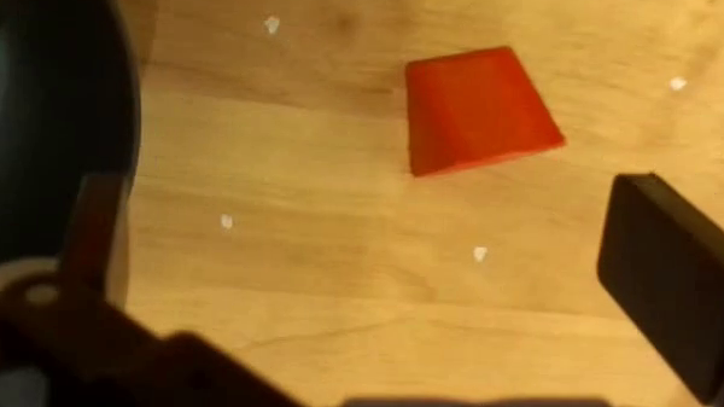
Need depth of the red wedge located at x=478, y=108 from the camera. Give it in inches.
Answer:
approximately 12.3 in
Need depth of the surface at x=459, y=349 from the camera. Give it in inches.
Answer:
approximately 15.3 in
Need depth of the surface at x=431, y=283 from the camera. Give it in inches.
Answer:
approximately 14.5 in
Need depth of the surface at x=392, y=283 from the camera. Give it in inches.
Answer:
approximately 14.3 in
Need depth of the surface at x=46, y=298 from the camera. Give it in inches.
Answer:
approximately 4.3 in
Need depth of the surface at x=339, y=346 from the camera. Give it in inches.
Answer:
approximately 14.6 in
